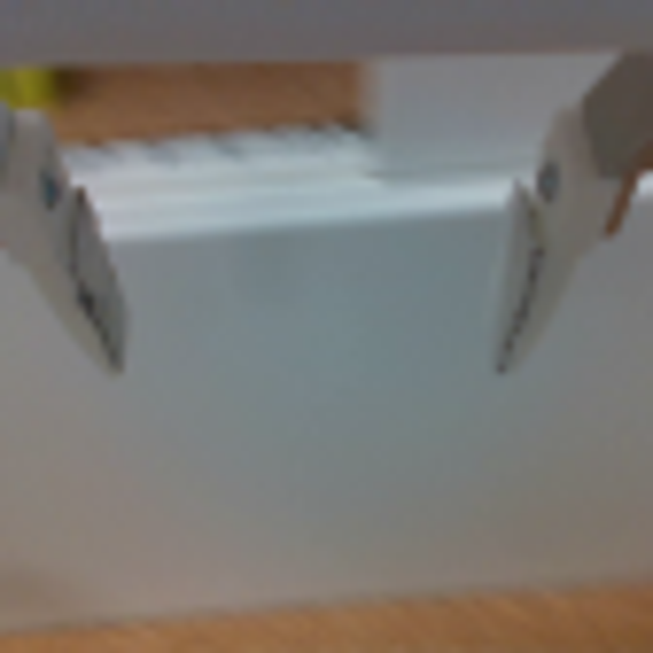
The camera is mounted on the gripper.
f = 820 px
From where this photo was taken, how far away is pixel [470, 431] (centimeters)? 32.1 cm
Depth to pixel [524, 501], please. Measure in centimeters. 35.9 cm
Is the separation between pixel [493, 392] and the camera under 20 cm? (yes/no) no
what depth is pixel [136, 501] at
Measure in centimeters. 34.0 cm
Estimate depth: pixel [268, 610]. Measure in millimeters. 415 mm
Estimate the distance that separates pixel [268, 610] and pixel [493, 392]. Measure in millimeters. 187 mm
